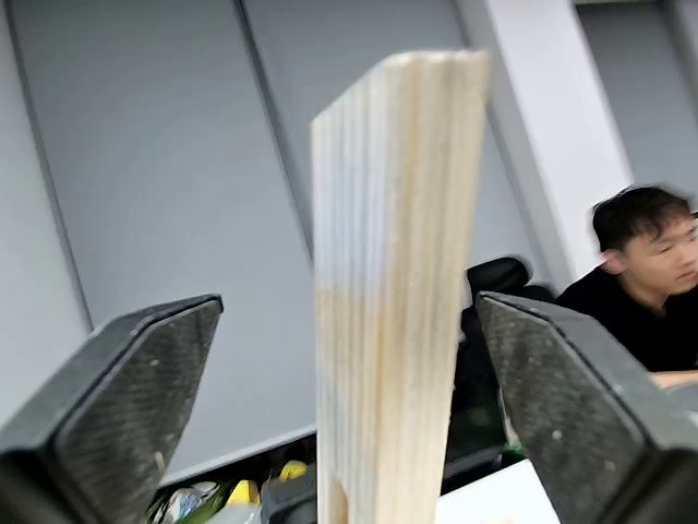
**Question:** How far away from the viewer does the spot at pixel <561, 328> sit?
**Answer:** 6.7 cm

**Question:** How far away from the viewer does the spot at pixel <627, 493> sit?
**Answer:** 4.8 cm

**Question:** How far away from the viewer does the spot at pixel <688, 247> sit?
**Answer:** 71.5 cm

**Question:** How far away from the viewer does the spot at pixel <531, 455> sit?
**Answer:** 7.2 cm

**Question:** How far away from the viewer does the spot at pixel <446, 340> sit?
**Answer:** 8.1 cm

